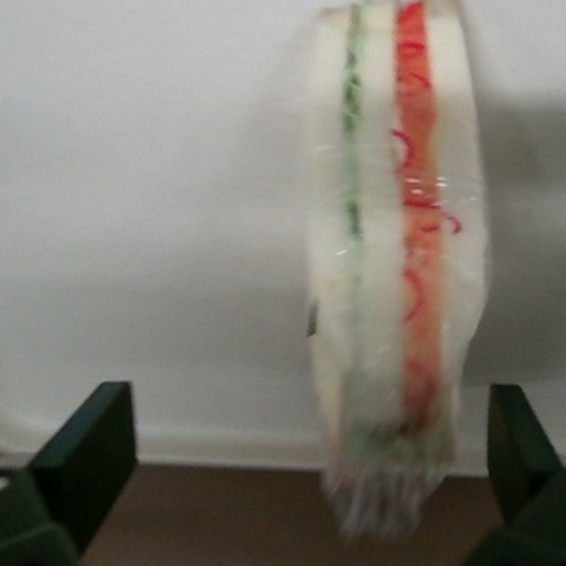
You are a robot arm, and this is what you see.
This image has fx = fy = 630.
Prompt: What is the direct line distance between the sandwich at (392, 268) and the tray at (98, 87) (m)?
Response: 0.141 metres

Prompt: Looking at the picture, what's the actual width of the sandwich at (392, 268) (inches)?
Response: 1.9 inches

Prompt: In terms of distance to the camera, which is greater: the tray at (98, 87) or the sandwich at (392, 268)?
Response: the tray

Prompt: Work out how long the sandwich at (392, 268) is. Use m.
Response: 0.166 metres

